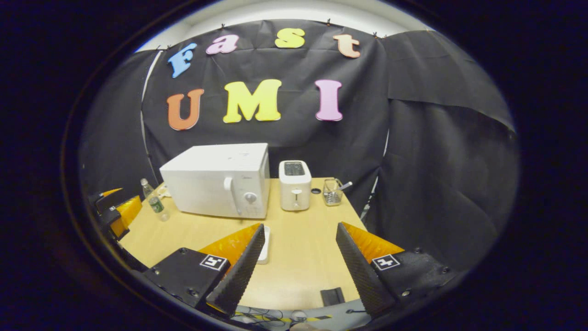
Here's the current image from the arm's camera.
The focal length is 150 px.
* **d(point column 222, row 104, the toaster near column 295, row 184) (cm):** 72.0
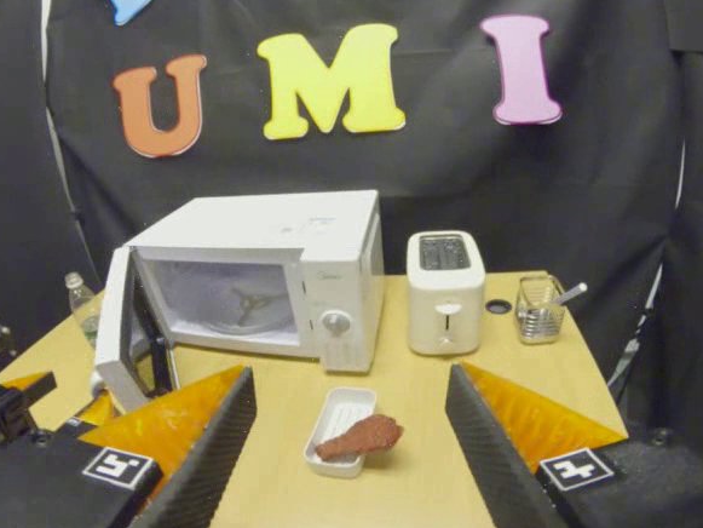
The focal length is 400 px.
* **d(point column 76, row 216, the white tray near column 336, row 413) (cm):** 112.5
